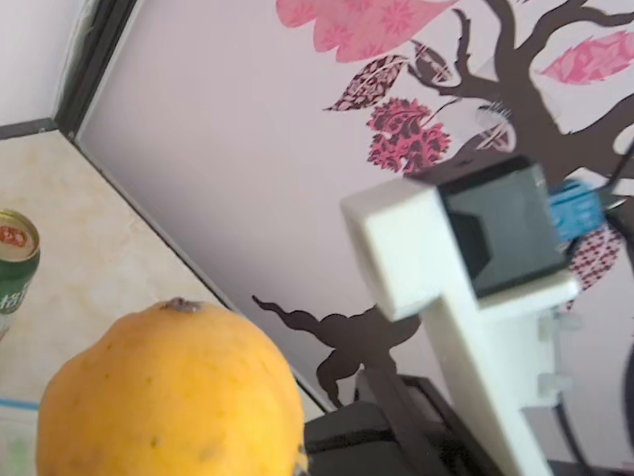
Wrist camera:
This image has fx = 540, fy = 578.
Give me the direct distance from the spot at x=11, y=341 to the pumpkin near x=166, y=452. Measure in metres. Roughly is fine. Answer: 0.45
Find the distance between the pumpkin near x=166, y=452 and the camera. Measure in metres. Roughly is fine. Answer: 0.07
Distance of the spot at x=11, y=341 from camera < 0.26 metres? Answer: nope
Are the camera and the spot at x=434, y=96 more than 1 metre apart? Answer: nope
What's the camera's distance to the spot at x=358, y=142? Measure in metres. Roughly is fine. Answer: 0.64
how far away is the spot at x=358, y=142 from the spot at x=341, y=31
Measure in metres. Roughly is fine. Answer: 0.12
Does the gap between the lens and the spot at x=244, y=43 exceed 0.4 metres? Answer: yep
